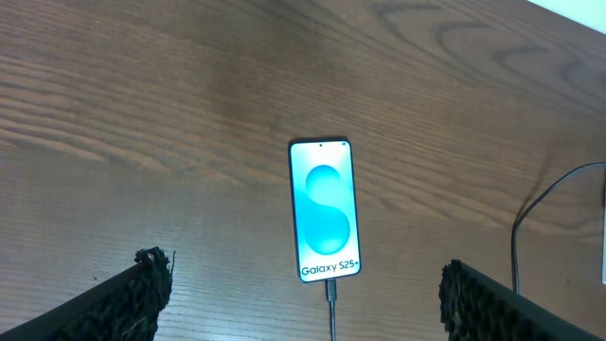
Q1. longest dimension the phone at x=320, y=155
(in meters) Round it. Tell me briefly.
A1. The actual length of the phone at x=320, y=155 is close to 0.16 meters.

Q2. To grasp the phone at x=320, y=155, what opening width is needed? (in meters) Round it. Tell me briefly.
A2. The span of the phone at x=320, y=155 from edge to edge is 0.08 meters.

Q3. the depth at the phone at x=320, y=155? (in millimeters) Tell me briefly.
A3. In this image, the depth of the phone at x=320, y=155 is roughly 355 millimeters.

